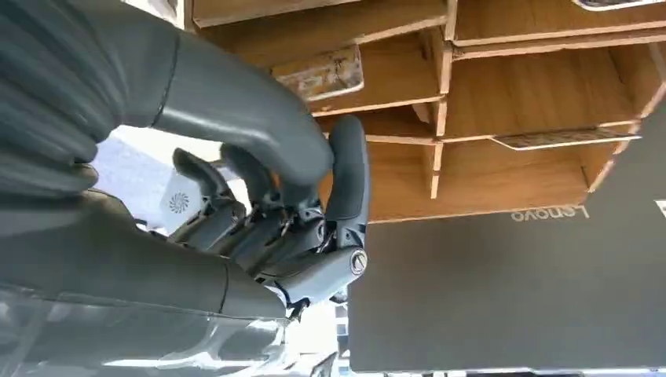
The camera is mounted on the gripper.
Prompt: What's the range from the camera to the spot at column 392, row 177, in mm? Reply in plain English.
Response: The distance from the camera to the spot at column 392, row 177 is 229 millimeters.

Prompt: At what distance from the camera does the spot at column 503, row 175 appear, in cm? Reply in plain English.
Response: From where the picture was taken, the spot at column 503, row 175 is about 22.2 centimeters away.

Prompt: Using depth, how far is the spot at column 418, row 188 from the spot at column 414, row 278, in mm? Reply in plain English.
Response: The actual distance between the spot at column 418, row 188 and the spot at column 414, row 278 is close to 100 millimeters.

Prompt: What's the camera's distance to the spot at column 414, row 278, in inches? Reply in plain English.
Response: The distance from the camera to the spot at column 414, row 278 is 11.3 inches.

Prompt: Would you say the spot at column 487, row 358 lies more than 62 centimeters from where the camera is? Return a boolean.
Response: false

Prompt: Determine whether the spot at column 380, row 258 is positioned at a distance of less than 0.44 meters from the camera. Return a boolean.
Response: true

